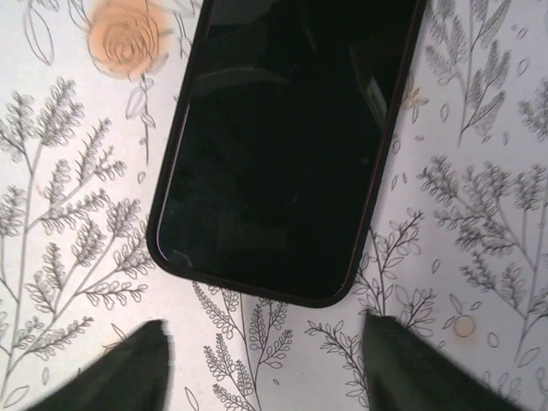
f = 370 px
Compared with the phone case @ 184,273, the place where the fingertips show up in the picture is lower.
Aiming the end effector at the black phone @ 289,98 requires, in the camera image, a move up.
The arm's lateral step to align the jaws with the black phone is 0.5 centimeters right.
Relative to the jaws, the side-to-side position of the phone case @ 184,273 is 3.4 centimeters left.
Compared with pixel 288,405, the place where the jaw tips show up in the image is higher.
